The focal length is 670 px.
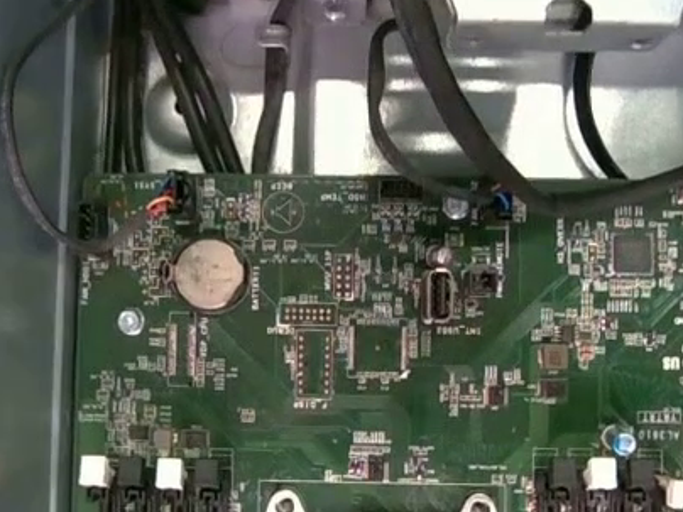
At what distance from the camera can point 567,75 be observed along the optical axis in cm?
21.4

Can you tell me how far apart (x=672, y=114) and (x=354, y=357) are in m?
0.126

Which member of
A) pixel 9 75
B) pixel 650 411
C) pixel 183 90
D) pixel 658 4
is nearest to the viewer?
pixel 658 4

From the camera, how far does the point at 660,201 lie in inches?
7.73

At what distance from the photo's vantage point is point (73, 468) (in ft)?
0.628

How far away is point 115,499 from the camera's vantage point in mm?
185

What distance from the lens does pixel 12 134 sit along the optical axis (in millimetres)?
160

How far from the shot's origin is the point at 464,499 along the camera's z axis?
0.619 feet

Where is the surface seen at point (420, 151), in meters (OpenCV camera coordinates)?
(0.025, -0.033, 0.212)

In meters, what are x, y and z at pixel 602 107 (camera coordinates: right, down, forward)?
(0.082, -0.047, 0.213)

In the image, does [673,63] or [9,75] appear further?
[673,63]

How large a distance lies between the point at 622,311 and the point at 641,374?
0.019m

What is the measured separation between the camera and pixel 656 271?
0.194 m

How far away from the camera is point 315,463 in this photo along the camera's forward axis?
0.191m

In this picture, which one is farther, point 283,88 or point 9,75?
point 283,88

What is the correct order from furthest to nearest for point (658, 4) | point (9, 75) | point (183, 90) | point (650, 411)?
point (183, 90), point (650, 411), point (9, 75), point (658, 4)

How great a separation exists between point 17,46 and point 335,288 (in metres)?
0.104

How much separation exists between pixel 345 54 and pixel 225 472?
0.134 m

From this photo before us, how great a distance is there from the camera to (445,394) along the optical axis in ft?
0.630

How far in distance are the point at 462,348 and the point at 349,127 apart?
78mm

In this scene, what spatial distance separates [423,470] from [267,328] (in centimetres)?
6.1

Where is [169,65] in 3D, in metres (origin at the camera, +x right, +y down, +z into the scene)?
(-0.053, -0.059, 0.211)

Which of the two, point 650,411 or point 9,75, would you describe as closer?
point 9,75
